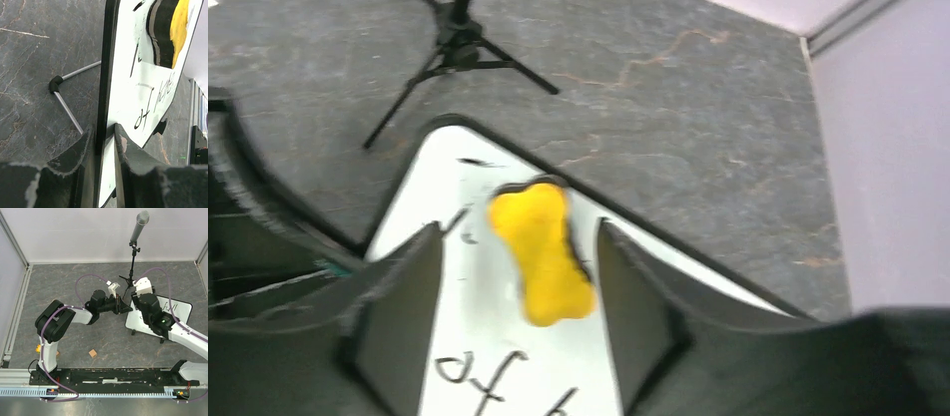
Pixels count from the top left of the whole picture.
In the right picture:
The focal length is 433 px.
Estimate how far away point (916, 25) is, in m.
0.490
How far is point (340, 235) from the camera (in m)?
0.224
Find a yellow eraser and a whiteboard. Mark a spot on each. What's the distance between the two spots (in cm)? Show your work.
Yellow eraser: at (542, 252), depth ≈ 20.0 cm
Whiteboard: at (573, 361), depth ≈ 23.9 cm
Difference in the image plane ≈ 7.0 cm
Depth difference = 23.9 − 20.0 = 3.9 cm
Total distance = √(difference in the image plane² + depth difference²) = √(7.0² + 3.9²) = 8.0 cm
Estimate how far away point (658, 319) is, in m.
0.080
